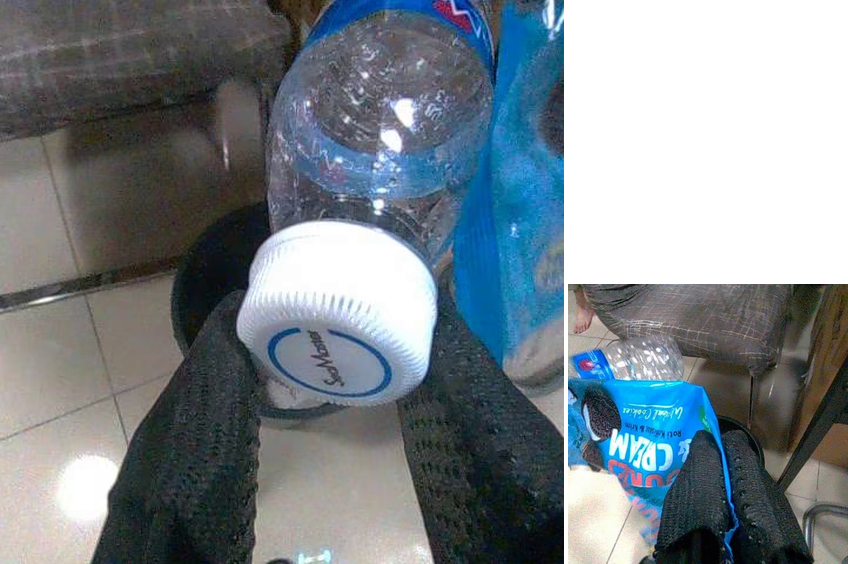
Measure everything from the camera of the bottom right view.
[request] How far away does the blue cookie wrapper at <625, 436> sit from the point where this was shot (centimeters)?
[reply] The blue cookie wrapper at <625, 436> sits about 13.5 cm away.
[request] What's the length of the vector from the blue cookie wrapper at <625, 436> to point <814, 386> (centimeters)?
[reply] Around 53.9 cm, point to point.
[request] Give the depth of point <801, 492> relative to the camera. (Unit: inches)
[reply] Roughly 29.9 in from the viewpoint.
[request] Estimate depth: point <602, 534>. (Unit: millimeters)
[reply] 748 mm from the camera.
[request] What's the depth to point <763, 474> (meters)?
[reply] It's 0.069 m away.
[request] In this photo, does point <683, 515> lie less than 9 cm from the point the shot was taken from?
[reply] yes
